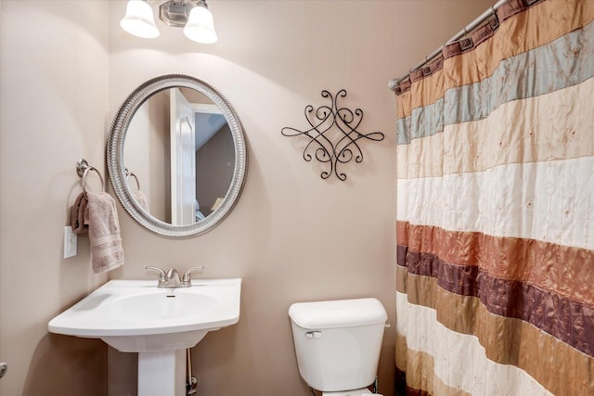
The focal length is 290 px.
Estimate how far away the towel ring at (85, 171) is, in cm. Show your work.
Edges: (79, 159), (104, 191)
Actual size ≈ 17.6 cm
Apparent size = √((104 - 79)² + (191 - 159)²) = 41 px
Distance from the camera = focal length × actual size / apparent size = 290 × 17.6 / 41 = 124.5 cm
